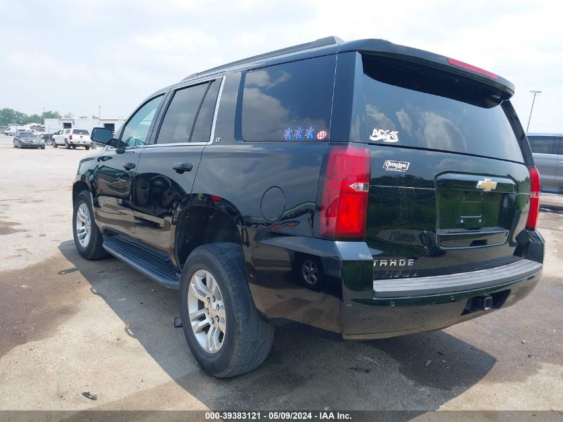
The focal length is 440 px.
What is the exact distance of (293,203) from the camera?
227 centimetres

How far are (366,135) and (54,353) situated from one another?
2657 millimetres

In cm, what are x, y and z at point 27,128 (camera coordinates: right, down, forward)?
(-3818, -1243, 6562)

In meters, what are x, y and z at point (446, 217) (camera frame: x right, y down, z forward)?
(0.93, 0.03, 2.46)

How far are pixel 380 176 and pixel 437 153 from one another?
1.53ft

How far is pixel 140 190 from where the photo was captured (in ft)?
12.4

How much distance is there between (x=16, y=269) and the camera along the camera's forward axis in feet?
16.4

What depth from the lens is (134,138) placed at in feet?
14.3

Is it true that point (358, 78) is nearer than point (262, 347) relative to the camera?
Yes

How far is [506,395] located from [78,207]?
4917 mm

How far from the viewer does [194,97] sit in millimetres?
3564

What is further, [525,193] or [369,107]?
[525,193]

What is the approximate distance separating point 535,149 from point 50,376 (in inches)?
504

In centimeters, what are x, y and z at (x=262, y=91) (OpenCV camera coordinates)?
(-12, -77, 281)

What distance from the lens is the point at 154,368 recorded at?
9.82 ft

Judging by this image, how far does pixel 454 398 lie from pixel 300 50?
239 cm

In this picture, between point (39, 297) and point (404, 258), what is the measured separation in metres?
3.55

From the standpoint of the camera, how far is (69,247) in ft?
19.8

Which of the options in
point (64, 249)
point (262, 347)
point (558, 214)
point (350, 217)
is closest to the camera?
point (350, 217)

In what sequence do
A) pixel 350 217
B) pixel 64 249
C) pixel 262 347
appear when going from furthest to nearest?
pixel 64 249
pixel 262 347
pixel 350 217

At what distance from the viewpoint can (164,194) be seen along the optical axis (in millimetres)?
3408

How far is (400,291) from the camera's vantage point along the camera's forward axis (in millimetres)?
2176

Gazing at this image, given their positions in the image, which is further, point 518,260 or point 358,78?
point 518,260
